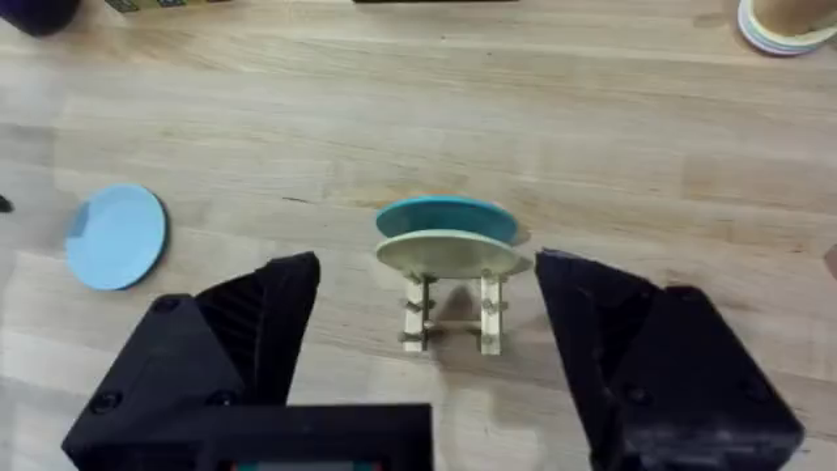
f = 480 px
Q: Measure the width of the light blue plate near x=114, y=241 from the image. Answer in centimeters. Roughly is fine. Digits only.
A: 12
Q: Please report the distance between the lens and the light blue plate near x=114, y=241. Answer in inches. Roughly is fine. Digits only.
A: 20
